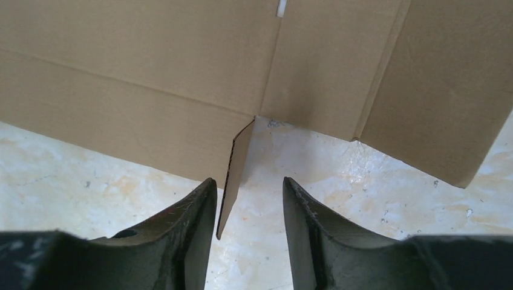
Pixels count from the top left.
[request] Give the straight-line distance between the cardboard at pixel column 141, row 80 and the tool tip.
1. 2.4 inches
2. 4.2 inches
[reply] 2
